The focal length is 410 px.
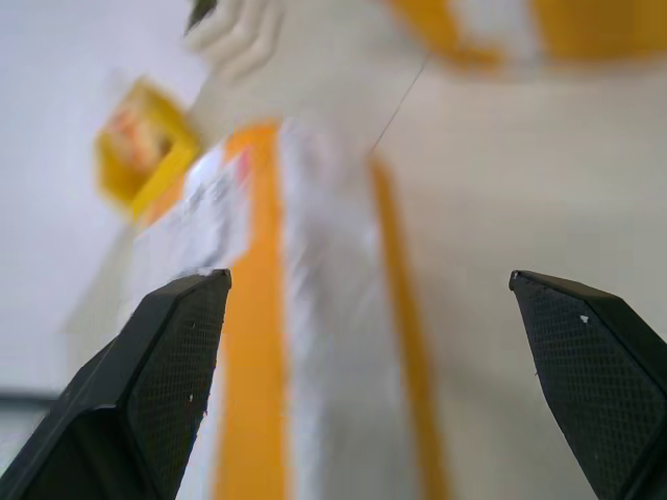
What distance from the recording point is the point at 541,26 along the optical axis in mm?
215

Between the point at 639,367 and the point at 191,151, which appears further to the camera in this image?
the point at 191,151

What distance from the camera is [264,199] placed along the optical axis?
0.741ft

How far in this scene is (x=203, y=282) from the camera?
0.087m

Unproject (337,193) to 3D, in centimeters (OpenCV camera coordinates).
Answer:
(0.2, -3.3, 23.9)

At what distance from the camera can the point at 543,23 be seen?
212 mm

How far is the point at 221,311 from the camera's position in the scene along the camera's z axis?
0.318 feet

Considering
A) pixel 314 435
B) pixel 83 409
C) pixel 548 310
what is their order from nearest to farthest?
pixel 83 409
pixel 548 310
pixel 314 435

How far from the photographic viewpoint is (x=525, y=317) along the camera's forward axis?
0.314 ft

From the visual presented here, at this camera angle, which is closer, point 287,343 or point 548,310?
point 548,310

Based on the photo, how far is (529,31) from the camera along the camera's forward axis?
0.222 metres

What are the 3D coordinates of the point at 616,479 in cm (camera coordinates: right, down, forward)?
(4.4, 3.6, 6.4)

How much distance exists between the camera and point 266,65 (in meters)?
0.522

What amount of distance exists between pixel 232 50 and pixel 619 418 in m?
0.561

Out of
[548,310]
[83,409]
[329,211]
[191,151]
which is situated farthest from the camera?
[191,151]

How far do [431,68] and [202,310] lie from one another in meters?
0.295

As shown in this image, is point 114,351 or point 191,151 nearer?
point 114,351

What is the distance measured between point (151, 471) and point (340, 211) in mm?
182

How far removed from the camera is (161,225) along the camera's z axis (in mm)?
303

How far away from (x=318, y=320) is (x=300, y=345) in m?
0.015

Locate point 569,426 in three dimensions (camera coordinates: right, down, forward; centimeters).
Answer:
(4.5, 3.4, 7.8)

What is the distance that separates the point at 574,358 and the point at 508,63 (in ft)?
0.784

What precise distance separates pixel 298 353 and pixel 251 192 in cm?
10.9
